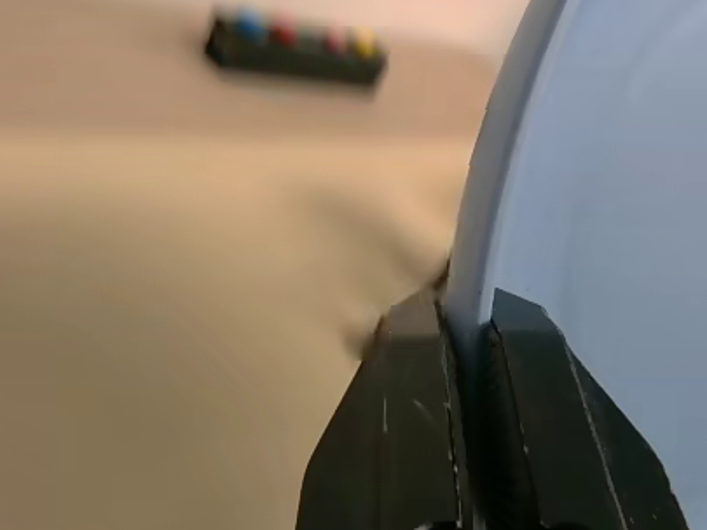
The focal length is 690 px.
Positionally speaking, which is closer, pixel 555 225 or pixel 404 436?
pixel 404 436

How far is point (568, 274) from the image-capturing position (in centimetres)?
11.8

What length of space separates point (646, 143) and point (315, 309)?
0.894ft

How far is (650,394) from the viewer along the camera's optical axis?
13.7 cm

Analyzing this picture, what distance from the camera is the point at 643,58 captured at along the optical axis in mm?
120

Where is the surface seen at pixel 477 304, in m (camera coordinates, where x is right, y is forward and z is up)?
(0.015, 0.082, -0.005)

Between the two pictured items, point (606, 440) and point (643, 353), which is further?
point (643, 353)

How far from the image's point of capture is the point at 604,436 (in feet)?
0.221

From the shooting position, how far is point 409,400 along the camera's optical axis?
7.1cm

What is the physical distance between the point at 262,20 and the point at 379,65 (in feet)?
0.404

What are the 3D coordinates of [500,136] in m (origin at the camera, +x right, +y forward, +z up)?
(0.018, 0.084, 0.016)

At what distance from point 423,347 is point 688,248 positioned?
0.274 feet

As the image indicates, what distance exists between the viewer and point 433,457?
0.065 meters

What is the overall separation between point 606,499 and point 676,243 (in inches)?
3.34

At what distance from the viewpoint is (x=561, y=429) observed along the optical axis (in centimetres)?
6.8

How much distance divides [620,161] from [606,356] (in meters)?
0.036

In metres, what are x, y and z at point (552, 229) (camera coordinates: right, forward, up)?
(0.033, 0.115, 0.006)

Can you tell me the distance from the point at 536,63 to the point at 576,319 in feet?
0.182

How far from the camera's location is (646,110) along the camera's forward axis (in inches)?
4.81

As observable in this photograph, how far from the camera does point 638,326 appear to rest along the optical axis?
13.1cm
